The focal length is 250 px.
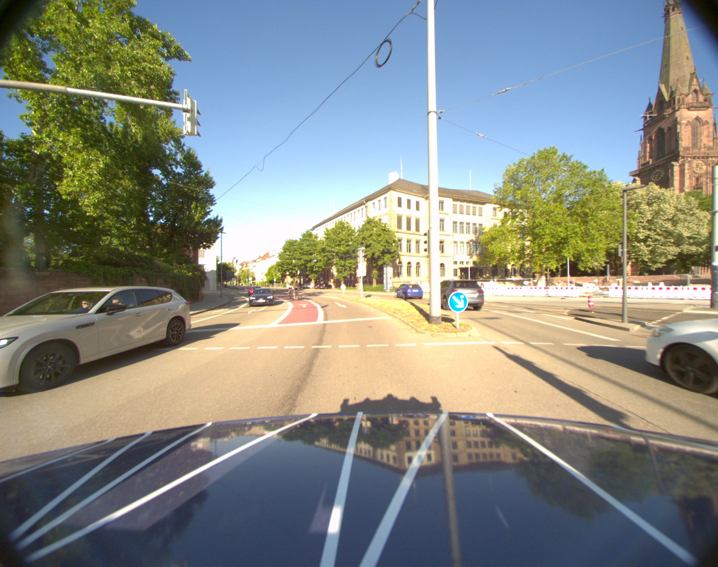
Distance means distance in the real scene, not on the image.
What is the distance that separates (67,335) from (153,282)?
48.2 feet

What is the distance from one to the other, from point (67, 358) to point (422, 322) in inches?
345

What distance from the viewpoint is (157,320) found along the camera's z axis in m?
6.39

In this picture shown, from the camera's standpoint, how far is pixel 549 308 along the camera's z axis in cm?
1484

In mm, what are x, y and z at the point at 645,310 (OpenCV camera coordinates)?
(14575, 1240, 12897)

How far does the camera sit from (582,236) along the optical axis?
36025mm

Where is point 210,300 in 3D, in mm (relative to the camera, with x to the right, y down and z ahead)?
(-16081, 1490, 27146)

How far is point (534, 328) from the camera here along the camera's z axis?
8.66 meters

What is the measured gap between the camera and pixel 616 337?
7.57 m

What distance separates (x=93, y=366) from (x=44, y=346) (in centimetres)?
91

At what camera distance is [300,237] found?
6785 cm

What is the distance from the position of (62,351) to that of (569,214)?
149 feet

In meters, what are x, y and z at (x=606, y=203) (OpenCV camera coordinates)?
(30.95, -10.42, 31.72)

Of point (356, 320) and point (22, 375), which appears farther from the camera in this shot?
point (356, 320)

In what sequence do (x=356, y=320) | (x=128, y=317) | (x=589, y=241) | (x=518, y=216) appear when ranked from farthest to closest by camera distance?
(x=518, y=216), (x=589, y=241), (x=356, y=320), (x=128, y=317)

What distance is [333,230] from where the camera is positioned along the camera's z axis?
52.0 metres

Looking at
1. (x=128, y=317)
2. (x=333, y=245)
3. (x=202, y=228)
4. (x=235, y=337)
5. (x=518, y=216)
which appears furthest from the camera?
(x=333, y=245)

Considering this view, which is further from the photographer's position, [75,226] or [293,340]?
[75,226]

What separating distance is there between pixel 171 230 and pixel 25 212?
1894 centimetres

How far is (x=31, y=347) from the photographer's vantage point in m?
3.88

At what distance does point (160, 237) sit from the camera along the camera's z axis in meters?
25.0

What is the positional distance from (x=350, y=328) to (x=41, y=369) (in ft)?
23.2
